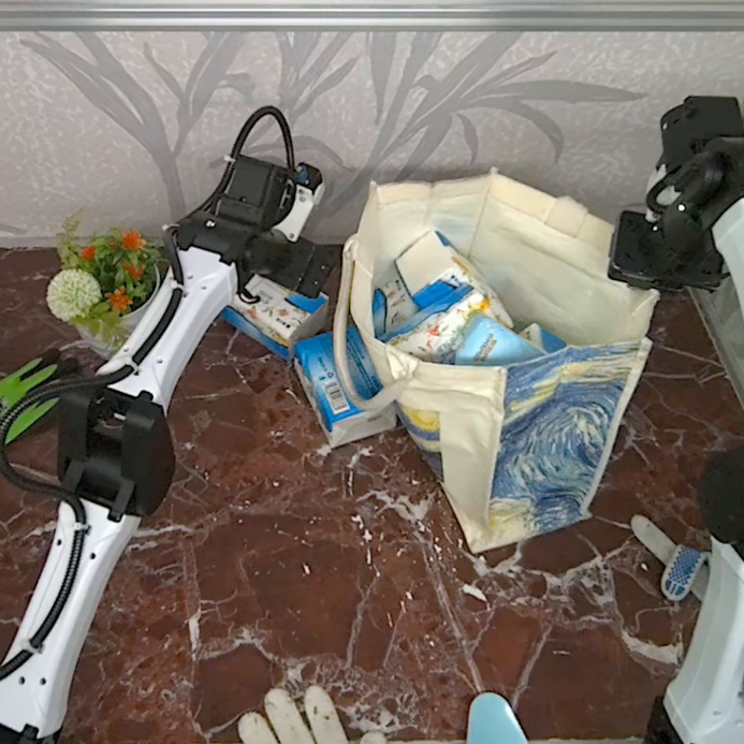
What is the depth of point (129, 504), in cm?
69.8
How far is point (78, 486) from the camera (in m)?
0.713
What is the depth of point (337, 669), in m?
0.836
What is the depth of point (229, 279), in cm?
79.3
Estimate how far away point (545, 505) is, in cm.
92.0
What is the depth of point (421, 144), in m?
1.145
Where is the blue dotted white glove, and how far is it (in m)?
(667, 552), 0.905 m
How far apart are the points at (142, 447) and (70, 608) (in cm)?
15.4
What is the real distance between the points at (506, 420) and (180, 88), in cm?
61.5
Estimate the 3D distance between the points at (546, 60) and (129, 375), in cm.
71.4
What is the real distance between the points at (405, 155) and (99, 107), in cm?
44.2
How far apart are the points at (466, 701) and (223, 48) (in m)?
0.815
